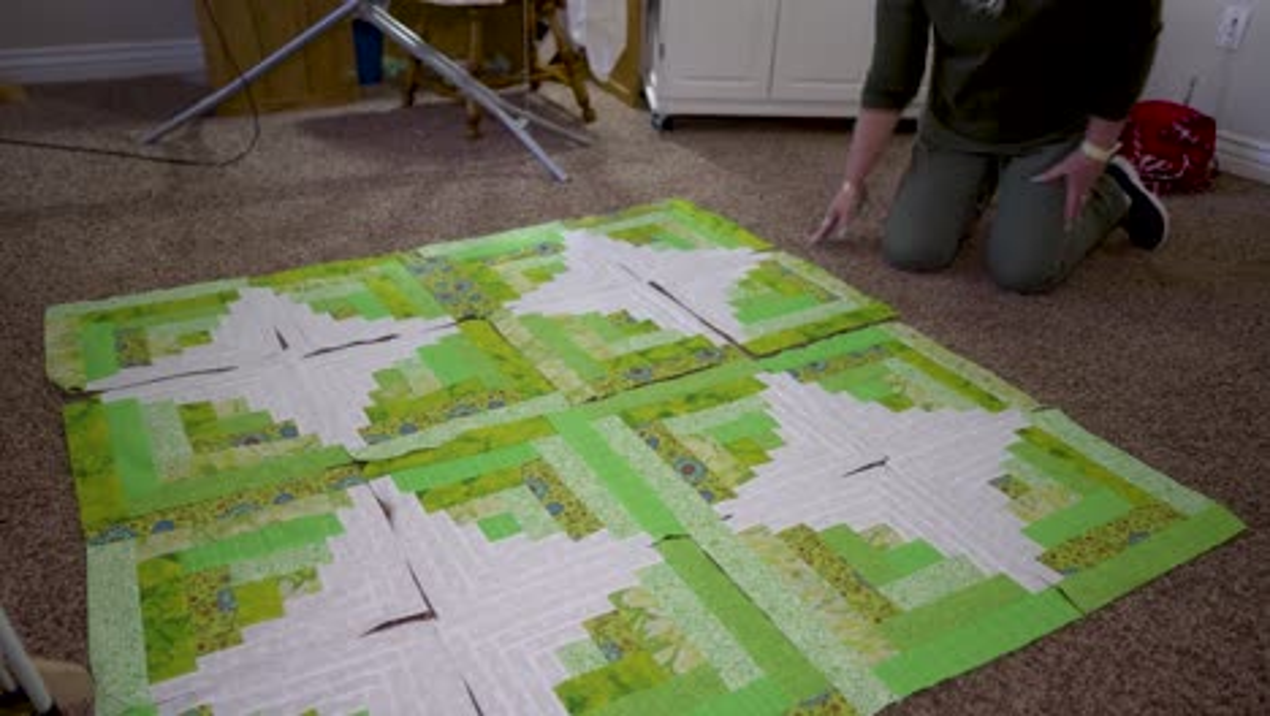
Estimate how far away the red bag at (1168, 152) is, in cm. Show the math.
Endpoints: (1120, 148), (1216, 148)
Actual size ≈ 22.5 cm
Size in pixels = 1216 - 1120 = 96 px
Focal length ≈ 970 px
Depth = focal length * actual size / size in pixels = 970 * 22.5 / 96 = 227.3 cm
